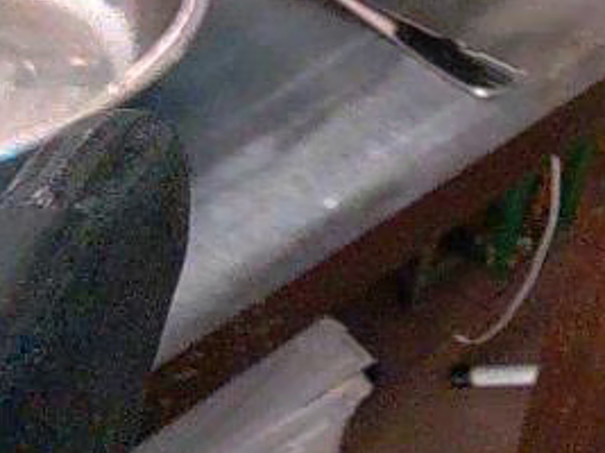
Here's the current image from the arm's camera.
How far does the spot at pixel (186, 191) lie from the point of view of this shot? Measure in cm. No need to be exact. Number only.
10
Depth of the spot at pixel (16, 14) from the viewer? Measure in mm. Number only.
248
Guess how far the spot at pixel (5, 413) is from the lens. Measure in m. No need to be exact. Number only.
0.07
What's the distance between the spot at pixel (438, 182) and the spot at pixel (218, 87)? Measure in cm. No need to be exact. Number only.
6
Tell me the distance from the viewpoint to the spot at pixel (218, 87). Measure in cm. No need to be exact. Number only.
23
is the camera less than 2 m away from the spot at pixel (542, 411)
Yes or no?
Yes.
